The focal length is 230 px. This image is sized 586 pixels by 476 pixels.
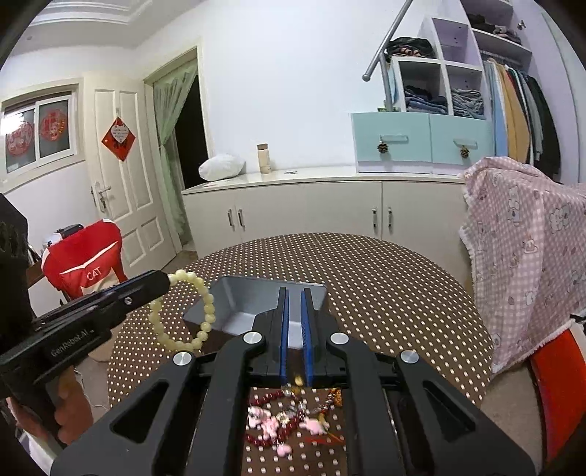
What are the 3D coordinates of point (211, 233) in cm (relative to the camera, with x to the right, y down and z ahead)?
(-49.9, -3.4, 132.6)

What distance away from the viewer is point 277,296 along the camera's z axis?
27.4cm

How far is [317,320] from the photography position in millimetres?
91

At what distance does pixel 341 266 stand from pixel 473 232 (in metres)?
0.807

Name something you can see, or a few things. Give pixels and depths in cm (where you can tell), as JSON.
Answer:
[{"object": "bracelet", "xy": [209, 308]}, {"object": "bench", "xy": [385, 293], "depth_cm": 31.5}, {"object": "open grey box", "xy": [238, 304], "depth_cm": 30.7}]

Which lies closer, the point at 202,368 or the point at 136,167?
the point at 202,368

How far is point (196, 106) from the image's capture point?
182.3cm

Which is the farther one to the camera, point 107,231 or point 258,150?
point 258,150

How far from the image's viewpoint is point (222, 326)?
0.927 ft

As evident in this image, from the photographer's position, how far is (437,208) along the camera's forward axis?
851 millimetres

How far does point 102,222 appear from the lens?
2.527ft

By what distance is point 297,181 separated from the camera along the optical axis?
1028 millimetres

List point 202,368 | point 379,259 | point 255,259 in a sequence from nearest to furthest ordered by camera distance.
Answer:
1. point 202,368
2. point 379,259
3. point 255,259

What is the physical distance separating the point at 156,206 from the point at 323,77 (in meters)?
1.912

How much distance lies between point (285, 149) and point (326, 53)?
0.734m

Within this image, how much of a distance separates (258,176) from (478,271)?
1278 millimetres

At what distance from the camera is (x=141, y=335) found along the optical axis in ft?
0.887

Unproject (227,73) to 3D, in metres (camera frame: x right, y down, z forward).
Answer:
(-0.488, -1.242, 1.315)
